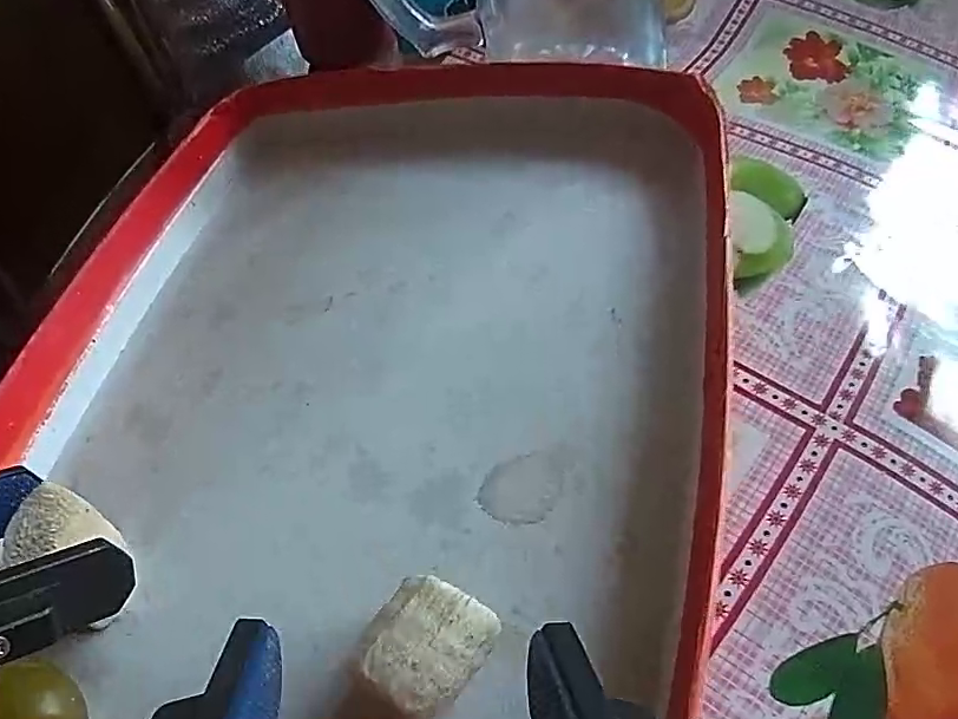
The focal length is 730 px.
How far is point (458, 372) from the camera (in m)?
0.206
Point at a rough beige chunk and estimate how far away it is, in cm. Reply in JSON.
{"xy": [56, 521], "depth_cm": 16.8}
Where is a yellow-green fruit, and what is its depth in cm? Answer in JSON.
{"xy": [40, 712], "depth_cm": 14.9}
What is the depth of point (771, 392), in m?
0.180
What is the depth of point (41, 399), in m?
0.221
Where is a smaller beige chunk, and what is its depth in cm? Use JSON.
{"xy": [426, 661], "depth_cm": 13.7}
